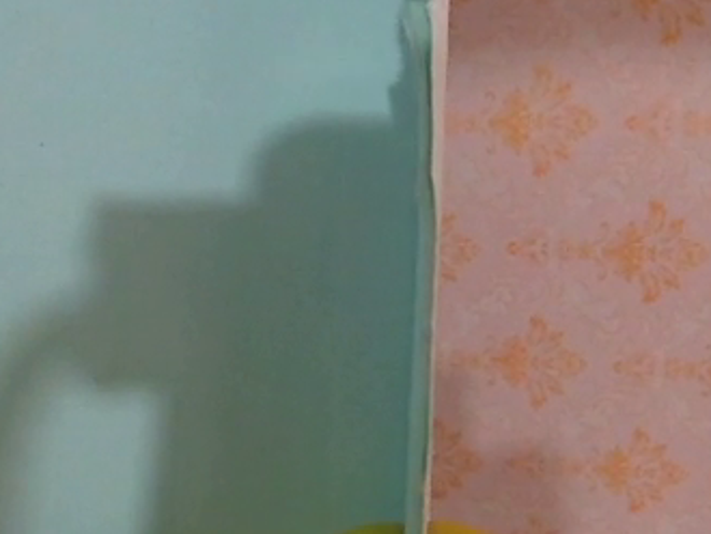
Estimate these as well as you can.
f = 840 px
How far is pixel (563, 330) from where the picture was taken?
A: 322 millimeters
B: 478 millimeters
B
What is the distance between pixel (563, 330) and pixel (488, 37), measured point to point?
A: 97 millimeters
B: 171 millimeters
B
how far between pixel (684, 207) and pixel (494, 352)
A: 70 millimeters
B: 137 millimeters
B
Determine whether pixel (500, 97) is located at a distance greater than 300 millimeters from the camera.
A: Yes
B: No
A
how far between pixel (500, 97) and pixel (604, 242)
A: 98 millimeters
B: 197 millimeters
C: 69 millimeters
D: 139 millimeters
A
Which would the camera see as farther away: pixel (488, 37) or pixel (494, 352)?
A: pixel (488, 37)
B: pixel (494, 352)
B
